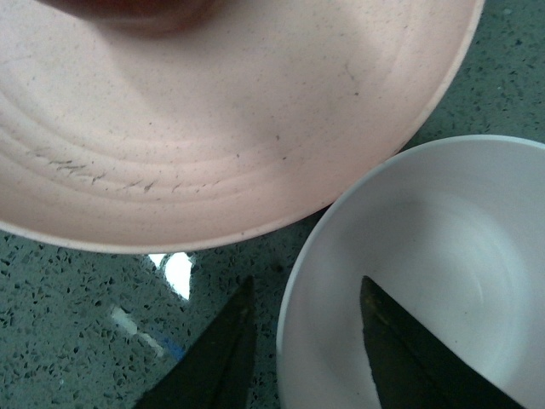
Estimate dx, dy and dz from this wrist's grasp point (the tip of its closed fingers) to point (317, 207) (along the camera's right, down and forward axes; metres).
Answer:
(0.006, -0.023, 0.004)

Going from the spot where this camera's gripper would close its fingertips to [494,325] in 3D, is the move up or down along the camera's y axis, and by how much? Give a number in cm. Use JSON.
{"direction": "down", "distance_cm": 2.3}

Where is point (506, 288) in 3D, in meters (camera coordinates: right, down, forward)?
(0.090, 0.031, 0.130)

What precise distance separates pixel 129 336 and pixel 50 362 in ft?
0.099

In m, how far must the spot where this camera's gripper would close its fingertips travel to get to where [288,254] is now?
0.035

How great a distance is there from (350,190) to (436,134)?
8.0 centimetres

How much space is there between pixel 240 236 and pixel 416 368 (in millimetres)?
59

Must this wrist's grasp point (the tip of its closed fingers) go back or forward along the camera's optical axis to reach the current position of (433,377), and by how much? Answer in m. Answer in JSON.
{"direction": "back", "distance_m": 0.037}

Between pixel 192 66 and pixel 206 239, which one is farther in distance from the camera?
pixel 192 66

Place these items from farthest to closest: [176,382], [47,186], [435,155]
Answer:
[47,186] → [435,155] → [176,382]

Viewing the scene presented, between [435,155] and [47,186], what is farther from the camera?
[47,186]

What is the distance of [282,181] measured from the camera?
122mm

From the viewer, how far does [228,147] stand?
13.0cm

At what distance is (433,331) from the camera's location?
136 millimetres

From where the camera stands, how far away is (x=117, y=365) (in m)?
0.127

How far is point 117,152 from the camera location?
128 mm

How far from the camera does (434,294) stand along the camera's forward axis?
13.6cm

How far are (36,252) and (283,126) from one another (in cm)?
10.7

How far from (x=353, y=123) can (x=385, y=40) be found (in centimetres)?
3.8

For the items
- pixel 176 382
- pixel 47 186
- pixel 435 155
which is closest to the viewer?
pixel 176 382

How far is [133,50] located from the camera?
5.15 inches

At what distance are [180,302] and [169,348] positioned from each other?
0.059 ft

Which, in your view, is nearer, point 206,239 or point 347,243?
point 206,239

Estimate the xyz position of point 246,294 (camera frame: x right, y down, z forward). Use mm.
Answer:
(-7, 24, 93)

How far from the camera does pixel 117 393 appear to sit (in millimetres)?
127

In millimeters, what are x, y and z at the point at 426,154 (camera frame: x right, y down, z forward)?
(42, -15, 92)

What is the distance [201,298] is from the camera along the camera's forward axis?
0.131 meters
